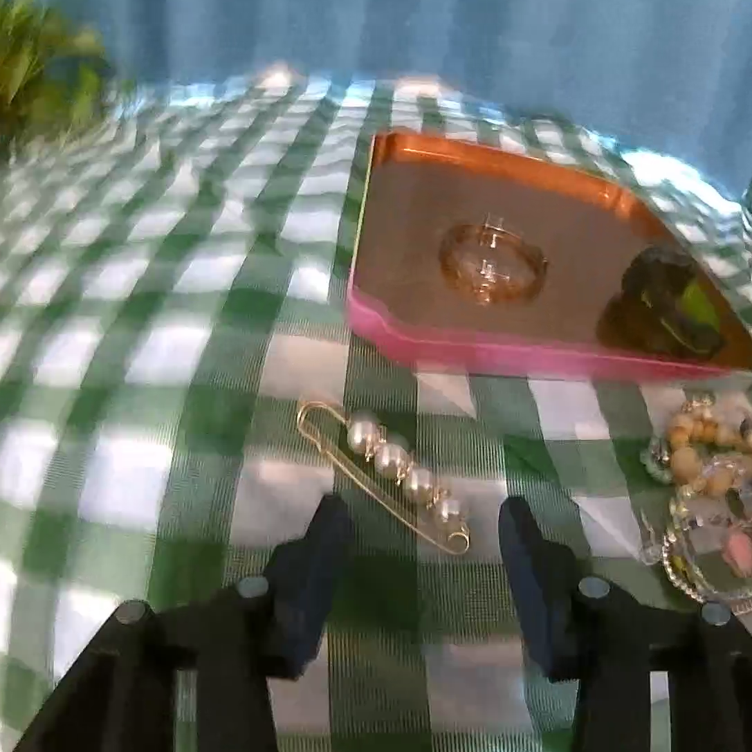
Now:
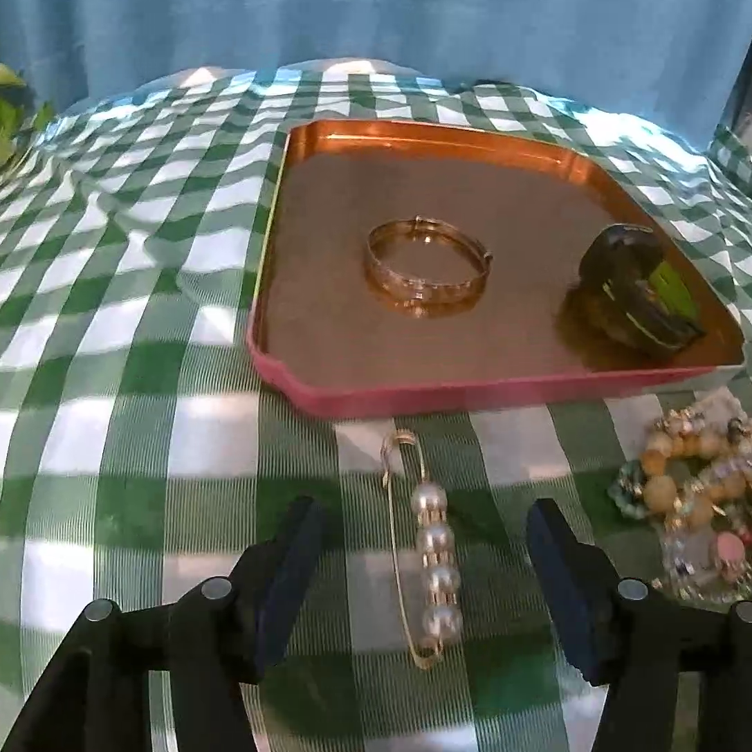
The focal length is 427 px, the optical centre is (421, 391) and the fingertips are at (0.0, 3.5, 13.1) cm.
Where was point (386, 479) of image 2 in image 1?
[457, 416]
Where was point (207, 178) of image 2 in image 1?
[295, 168]
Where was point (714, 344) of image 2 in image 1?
[734, 352]
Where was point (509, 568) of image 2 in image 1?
[560, 502]
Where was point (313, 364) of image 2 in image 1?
[402, 319]
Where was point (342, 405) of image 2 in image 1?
[427, 352]
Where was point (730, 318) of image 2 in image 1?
[750, 338]
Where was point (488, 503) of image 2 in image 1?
[542, 450]
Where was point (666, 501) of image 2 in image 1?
[688, 472]
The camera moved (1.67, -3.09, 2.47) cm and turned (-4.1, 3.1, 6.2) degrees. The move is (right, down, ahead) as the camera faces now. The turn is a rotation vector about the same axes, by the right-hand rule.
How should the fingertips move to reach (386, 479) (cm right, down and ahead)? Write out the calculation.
In image 1: (457, 416)
Lens distortion: small
Corrected for the turn = (457, 416) rotated by (4.1, -3.1, -6.2) degrees = (435, 383)
Shift in y = 383 - 479 = -96 px
Pixels from centre = 383 - 391 = -8 px
Depth = (focal length × move down - pixels from centre × move ahead) / shift = (427 × (-3.09) - (-8) × 2.47) / (-96) = (-1319.43 - (-19.76)) / (-96) = -1299.67 / (-96) = 13.5 cm
Right of the camera = (x - centre x) × depth / focal length = (386 - 421) × 13.5 / 427 = -1.1 cm
Down from the camera = (y - centre y) × depth / focal length = (479 - 391) × 13.5 / 427 = 2.8 cm
From the fingertips = (right, down, depth) - fingertips = (-1.1, 2.8, 13.5) - (0.0, 3.5, 13.1) = (-1.1, -0.7, 0.4) cm
Between the fingers? maybe
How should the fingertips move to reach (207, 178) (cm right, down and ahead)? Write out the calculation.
In image 1: (295, 168)
Lens distortion: too large to triangulate
Depth ≈ 23.5 cm
Right of the camera ≈ -14.5 cm
Down from the camera ≈ -14.4 cm
From the fingertips = (right, down, depth) - fingertips = (-14.5, -14.4, 23.5) - (0.0, 3.5, 13.1) = (-14.5, -17.9, 10.4) cm
Between the fingers? no
